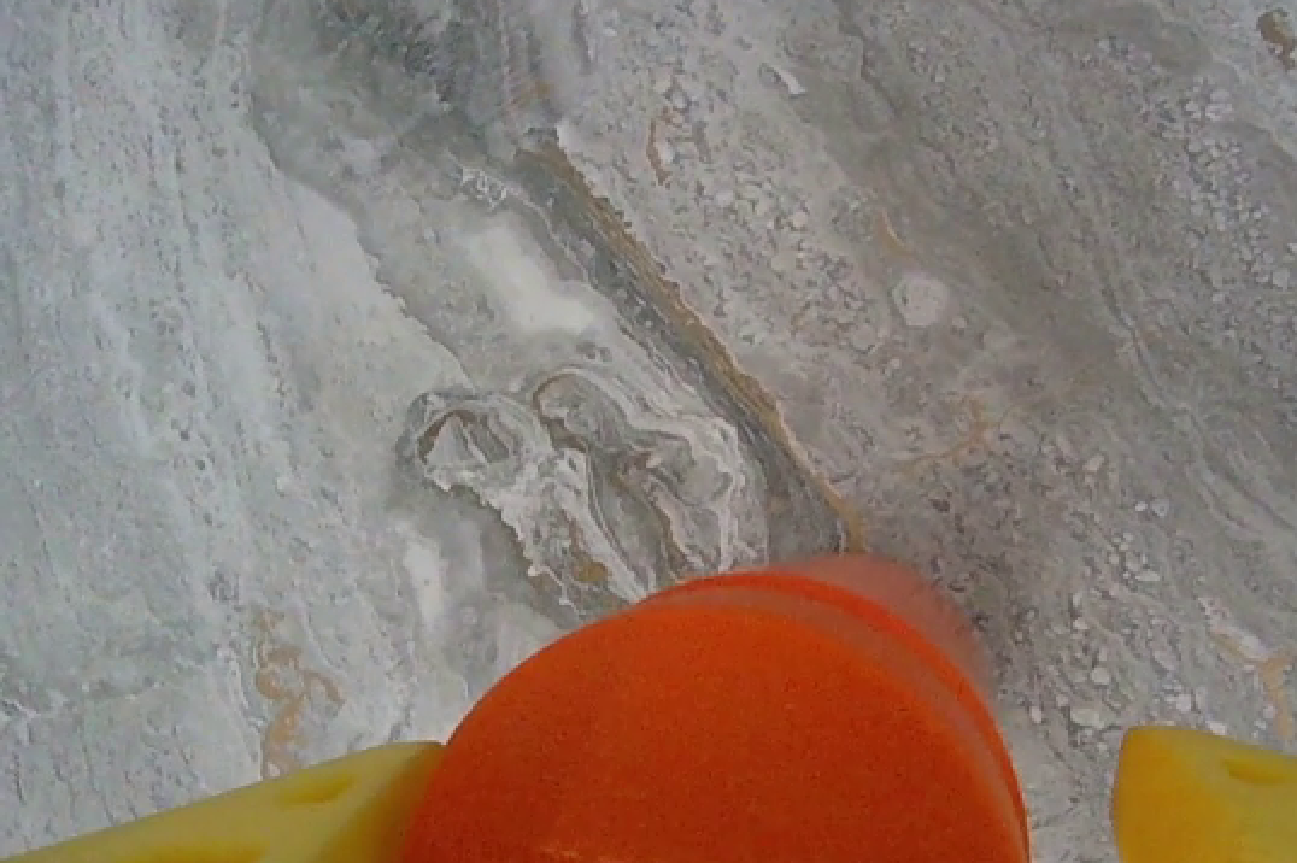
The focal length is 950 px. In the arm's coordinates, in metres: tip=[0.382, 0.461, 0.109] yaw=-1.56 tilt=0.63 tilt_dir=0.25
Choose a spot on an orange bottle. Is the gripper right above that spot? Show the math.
Orange bottle: at (741, 789)
Where the gripper would land: (785, 779)
Error right in the image ≈ 0.000 m
Error up in the image ≈ 0.004 m
Image right, in the arm's axes = (cos(yaw), sin(yaw)) = (cos(-1.56), sin(-1.56)) = (0.011, -1.000)
Image up, in the arm's axes = (-sin(yaw), cos(yaw)) = (1.000, 0.011)
Move = error right × image right + error up × image up = 0.000 × (0.011, -1.000) + 0.004 × (1.000, 0.011) = (0.004, 0.000) m
New position = tip + move = (0.382, 0.461) + (0.004, 0.000) = (0.386, 0.461) m
Length of the move = √(0.004² + 0.000²) = 0.004 m
Lined up (within 0.02 m)? 0.004 < 0.02, so yes
